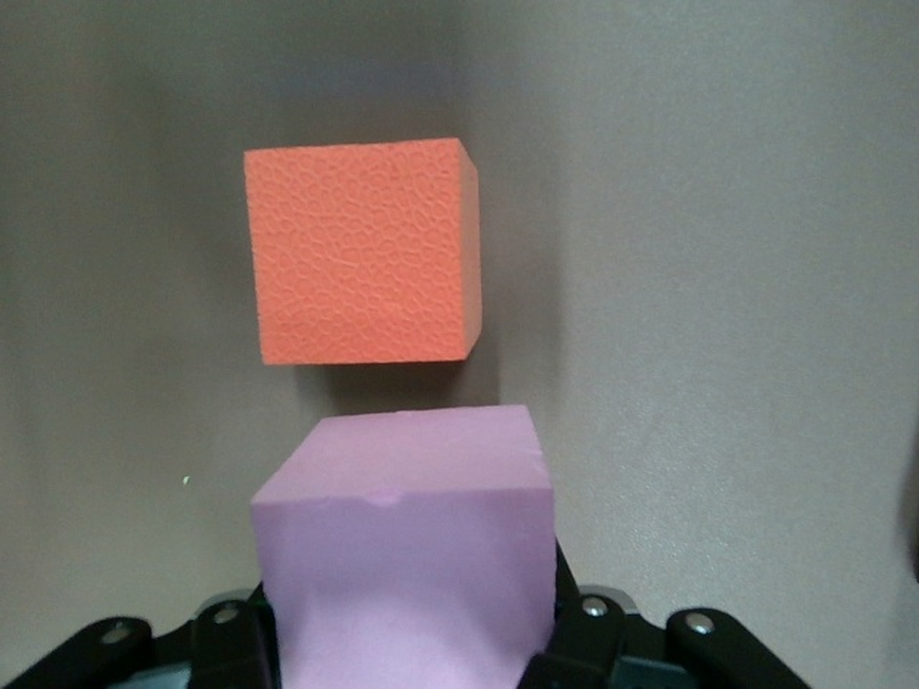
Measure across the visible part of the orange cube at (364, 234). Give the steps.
Real size ≈ 5.9 cm
Edge pixels: (359, 144), (373, 363)
Size in the image = √((373 - 359)² + (363 - 144)²) = 219 px
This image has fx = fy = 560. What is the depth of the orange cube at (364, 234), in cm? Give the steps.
Depth = focal length × real size / size in the image = 560 × 5.9 / 219 = 15.1 cm
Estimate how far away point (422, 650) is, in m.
0.109
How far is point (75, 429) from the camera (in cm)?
23.8
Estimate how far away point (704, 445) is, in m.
0.209
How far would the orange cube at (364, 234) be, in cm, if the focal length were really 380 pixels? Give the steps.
Depth = focal length × real size / size in the image = 380 × 5.9 / 219 = 10.2 cm
